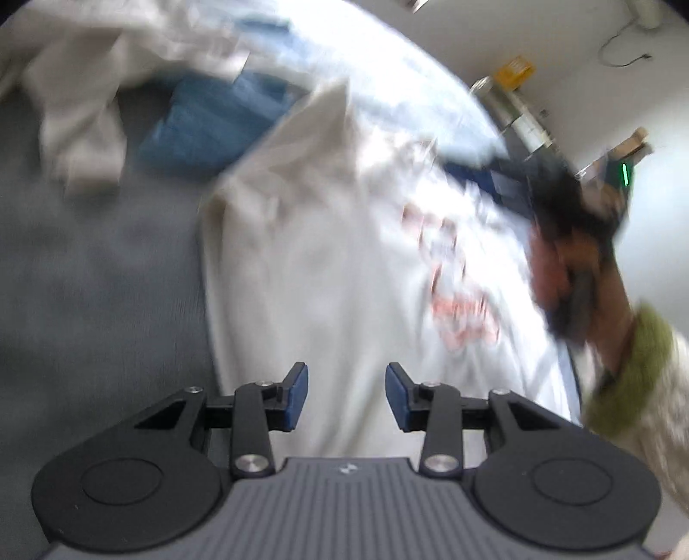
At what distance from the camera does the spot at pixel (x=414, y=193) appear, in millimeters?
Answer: 374 millimeters.
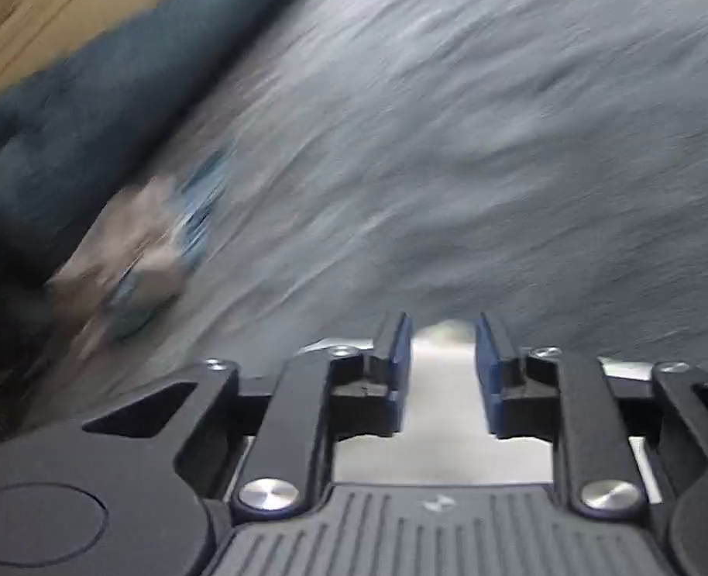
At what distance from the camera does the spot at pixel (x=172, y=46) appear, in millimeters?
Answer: 1289 millimeters.
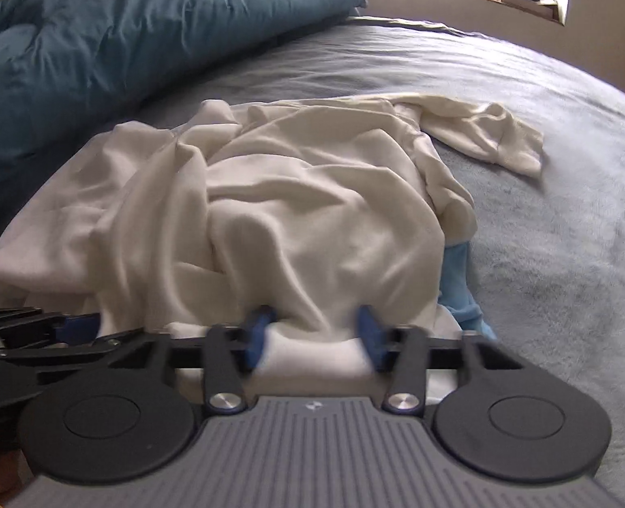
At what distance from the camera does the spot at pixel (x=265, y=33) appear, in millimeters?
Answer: 495 millimeters.
